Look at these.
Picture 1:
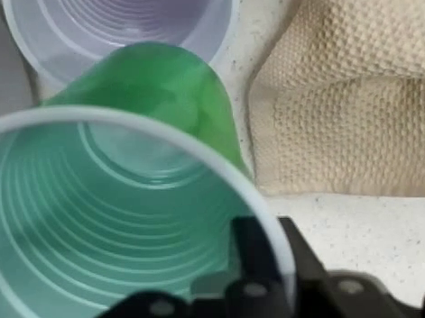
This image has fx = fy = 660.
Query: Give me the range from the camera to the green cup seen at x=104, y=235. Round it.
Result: 22cm.
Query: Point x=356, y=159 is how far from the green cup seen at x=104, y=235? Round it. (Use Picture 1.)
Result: 23cm.
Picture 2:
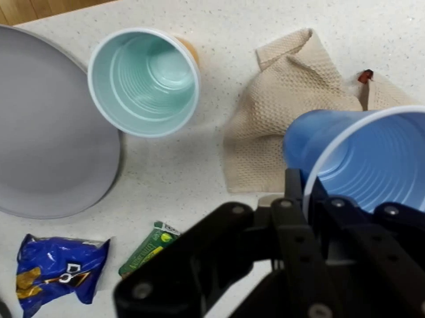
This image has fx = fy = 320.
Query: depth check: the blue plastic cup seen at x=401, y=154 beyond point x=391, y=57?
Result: No.
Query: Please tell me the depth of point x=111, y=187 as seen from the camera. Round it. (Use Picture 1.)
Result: 24cm.
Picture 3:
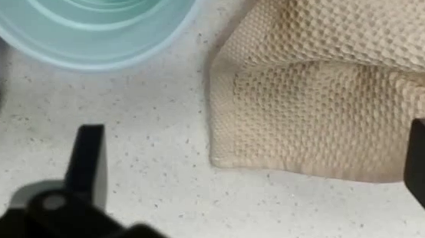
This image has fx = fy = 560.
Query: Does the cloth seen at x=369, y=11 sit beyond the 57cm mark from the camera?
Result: No.
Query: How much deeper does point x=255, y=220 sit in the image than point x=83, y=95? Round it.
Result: 6cm.
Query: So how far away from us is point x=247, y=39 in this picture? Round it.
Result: 33cm.
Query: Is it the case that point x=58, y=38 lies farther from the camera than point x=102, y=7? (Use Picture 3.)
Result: No.
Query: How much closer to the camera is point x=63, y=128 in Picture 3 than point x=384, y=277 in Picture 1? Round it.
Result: 11cm.
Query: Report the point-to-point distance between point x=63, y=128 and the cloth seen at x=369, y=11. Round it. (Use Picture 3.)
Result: 21cm.
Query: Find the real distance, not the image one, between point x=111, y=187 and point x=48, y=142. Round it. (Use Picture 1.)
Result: 4cm.
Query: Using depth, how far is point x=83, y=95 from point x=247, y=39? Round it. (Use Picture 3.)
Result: 12cm.
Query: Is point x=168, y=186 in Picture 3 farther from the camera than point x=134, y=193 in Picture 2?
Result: No.
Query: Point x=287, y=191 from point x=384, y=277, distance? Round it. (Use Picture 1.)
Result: 11cm.
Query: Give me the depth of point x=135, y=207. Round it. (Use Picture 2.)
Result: 48cm.
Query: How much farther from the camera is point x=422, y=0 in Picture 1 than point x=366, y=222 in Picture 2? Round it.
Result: 24cm.
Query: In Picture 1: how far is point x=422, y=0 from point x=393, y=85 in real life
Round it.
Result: 5cm.
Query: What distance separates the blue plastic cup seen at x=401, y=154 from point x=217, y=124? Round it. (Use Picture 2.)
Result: 25cm.
